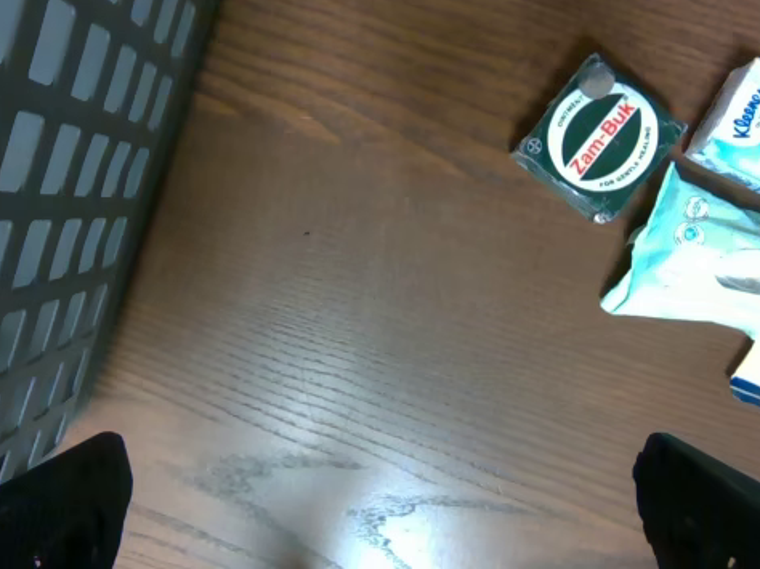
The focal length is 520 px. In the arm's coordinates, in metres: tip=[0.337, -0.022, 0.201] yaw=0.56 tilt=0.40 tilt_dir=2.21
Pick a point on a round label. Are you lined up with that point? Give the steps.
Round label: pixel (603, 130)
Where the gripper would land: (388, 317)
Gap right in the image ≈ 0.110 m
Gap up in the image ≈ 0.101 m
Image right, in the arm's axes = (cos(yaw), sin(yaw)) = (cos(0.56), sin(0.56)) = (0.847, 0.531)
Image up, in the arm's axes = (-sin(yaw), cos(yaw)) = (-0.531, 0.847)
Move = gap right × image right + gap up × image up = 0.110 × (0.847, 0.531) + 0.101 × (-0.531, 0.847) = (0.040, 0.144) m
Goal = tip + move = (0.337, -0.022) + (0.040, 0.144) = (0.377, 0.122) m
Length of the move = √(0.040² + 0.144²) = 0.149 m
Lined up (within 0.02 m)? 0.149 ≥ 0.02, so no
